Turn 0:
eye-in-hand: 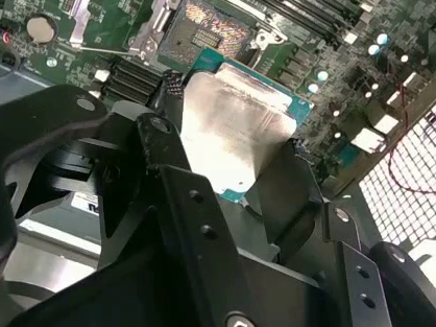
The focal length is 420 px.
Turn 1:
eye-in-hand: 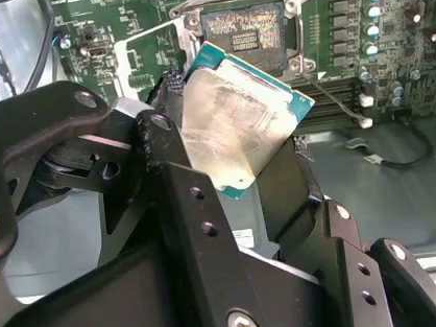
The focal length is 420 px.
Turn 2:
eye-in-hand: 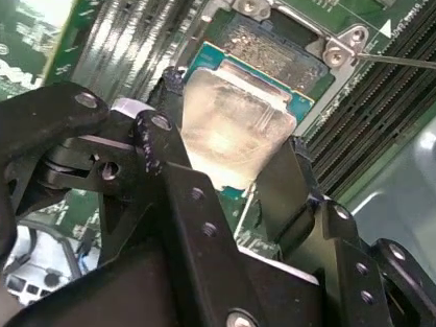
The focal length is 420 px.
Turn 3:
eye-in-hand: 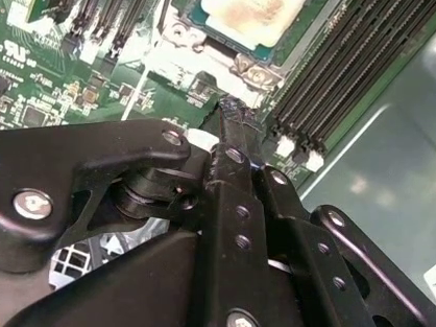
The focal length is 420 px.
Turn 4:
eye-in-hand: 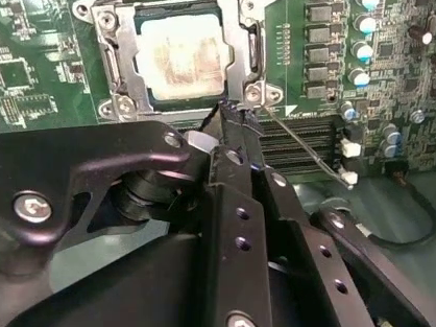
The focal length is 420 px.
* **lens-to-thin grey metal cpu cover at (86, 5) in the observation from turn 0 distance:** 24.9 centimetres
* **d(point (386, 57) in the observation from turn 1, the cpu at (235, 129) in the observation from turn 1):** 22.3 centimetres
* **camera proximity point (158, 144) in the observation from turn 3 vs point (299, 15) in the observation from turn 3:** point (158, 144) in the observation from turn 3
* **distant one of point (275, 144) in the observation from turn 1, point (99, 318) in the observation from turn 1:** point (275, 144) in the observation from turn 1
